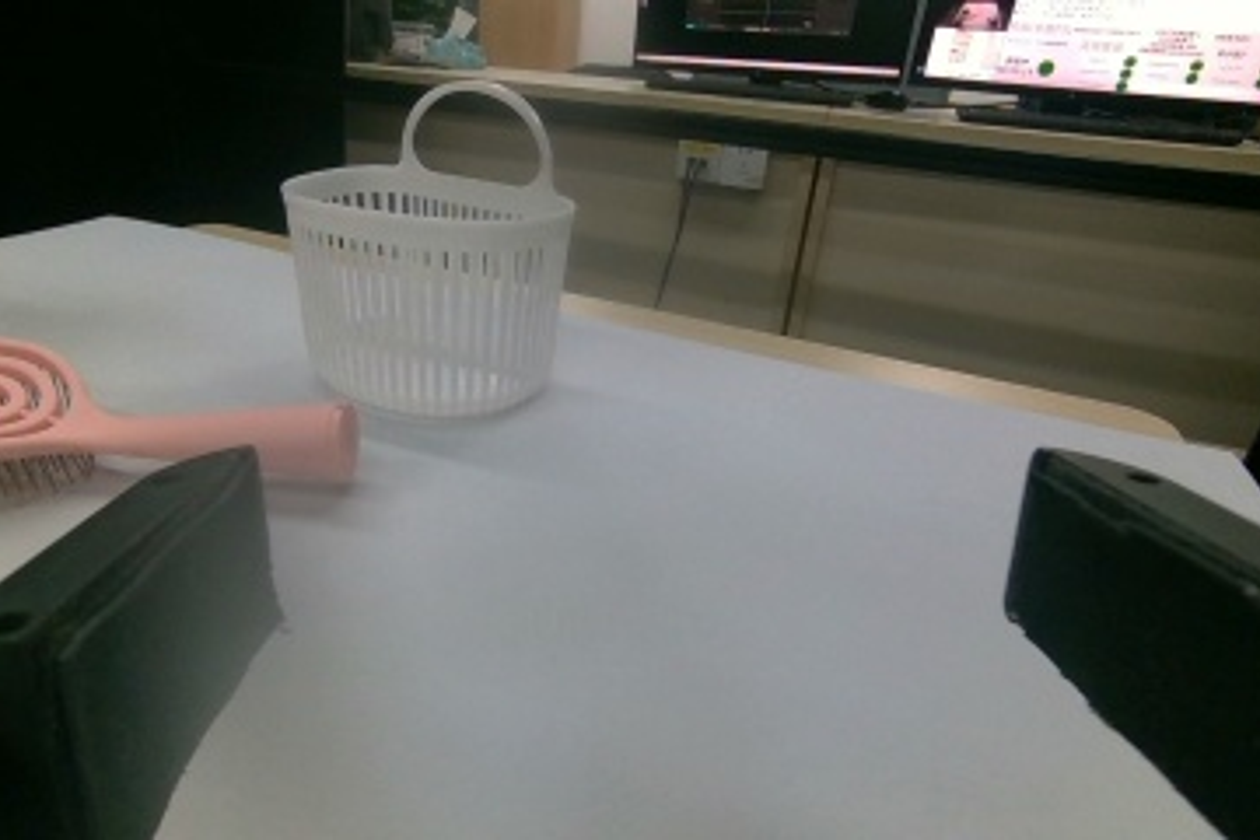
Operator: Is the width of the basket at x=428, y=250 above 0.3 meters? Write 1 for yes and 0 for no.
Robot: 0
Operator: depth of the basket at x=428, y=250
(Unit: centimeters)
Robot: Maybe 31.3 centimeters.
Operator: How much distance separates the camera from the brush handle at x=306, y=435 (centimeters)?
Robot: About 27.7 centimeters.
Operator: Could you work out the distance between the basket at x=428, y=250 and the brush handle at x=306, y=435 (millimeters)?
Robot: Somewhere around 92 millimeters.
